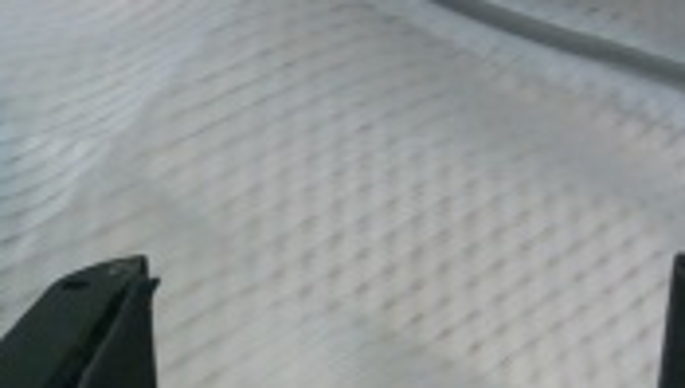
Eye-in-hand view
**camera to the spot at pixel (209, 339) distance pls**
About 17.7 cm.

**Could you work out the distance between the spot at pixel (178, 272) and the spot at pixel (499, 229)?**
About 7.6 cm.

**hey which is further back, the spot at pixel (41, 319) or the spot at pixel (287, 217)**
The spot at pixel (287, 217).

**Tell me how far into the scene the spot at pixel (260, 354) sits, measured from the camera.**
About 17.6 cm.

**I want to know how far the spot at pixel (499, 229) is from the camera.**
About 20.3 cm.

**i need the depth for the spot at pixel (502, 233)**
About 20.3 cm.

